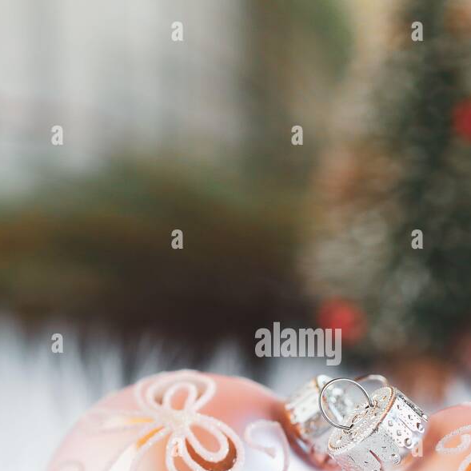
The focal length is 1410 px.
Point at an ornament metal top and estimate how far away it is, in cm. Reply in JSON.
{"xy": [375, 433], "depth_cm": 24.6}
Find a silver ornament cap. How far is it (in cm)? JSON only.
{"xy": [319, 409], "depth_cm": 26.3}
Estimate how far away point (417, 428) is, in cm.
25.0
